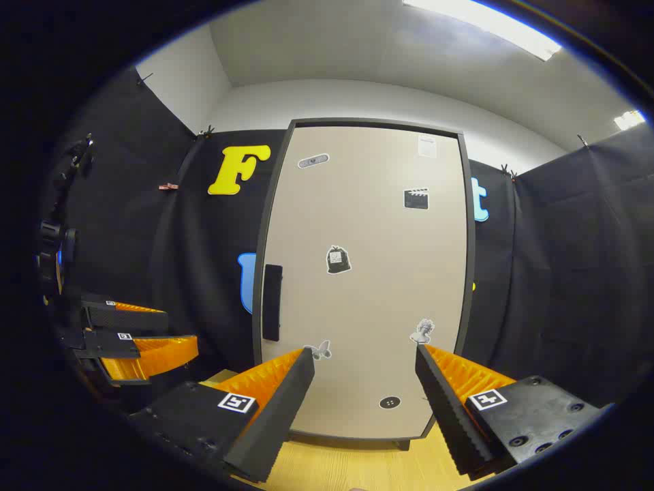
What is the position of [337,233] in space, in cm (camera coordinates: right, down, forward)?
(1.7, -2.2, 36.0)

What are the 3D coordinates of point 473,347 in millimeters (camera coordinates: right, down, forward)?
(692, 568, 773)

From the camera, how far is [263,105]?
3.601 feet

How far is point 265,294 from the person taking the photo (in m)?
0.359

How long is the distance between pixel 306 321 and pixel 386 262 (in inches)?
6.79

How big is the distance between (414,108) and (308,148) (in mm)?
1189

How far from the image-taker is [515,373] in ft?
1.883

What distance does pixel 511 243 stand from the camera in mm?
809

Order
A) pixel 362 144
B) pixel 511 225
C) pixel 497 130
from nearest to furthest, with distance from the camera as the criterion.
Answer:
pixel 362 144 < pixel 511 225 < pixel 497 130

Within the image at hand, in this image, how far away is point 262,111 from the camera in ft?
3.536

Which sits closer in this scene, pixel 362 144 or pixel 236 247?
pixel 362 144

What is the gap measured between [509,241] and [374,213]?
94.8cm

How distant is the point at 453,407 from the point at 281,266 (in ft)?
1.116

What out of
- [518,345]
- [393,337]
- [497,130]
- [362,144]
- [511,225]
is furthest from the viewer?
[497,130]

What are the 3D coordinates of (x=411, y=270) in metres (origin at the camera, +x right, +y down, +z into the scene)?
(0.132, 0.044, 0.320)

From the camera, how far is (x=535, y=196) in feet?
2.259

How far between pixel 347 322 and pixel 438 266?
6.94 inches

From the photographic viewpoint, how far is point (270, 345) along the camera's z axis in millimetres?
348

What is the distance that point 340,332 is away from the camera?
0.328m

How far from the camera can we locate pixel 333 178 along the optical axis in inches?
14.86

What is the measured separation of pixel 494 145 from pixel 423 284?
56.81 inches

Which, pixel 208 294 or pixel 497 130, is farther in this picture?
pixel 497 130

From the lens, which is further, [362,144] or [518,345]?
[518,345]
